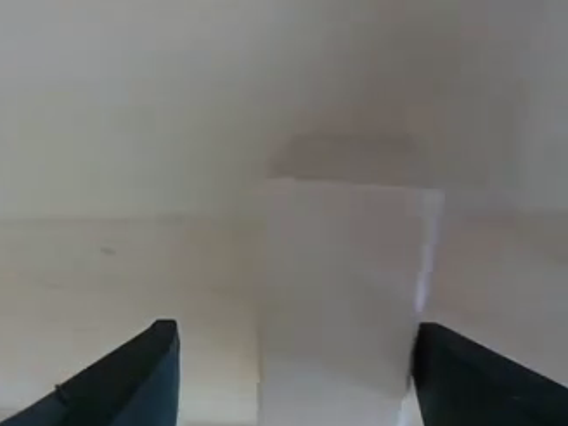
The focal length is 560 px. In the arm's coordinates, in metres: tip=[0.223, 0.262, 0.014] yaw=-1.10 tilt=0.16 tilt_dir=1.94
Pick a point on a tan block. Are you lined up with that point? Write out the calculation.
Tan block: pixel (340, 314)
Spot straight below the gripper: (295, 352)
Error right in the image ≈ 0.008 m
Error up in the image ≈ 0.009 m
Image right, in the arm's axes = (cos(yaw), sin(yaw)) = (cos(-1.10), sin(-1.10)) = (0.454, -0.891)
Image up, in the arm's axes = (-sin(yaw), cos(yaw)) = (0.891, 0.454)
Move = error right * image right + error up * image up = 0.008 * (0.454, -0.891) + 0.009 * (0.891, 0.454) = (0.012, -0.003) m
Goal = tip + move = (0.223, 0.262) + (0.012, -0.003) = (0.235, 0.259) m
Distance to move = sqrt(0.012^2 + (-0.003)^2) = 0.012 m
Lined up (within 0.02 m)? 0.012 < 0.02, so yes
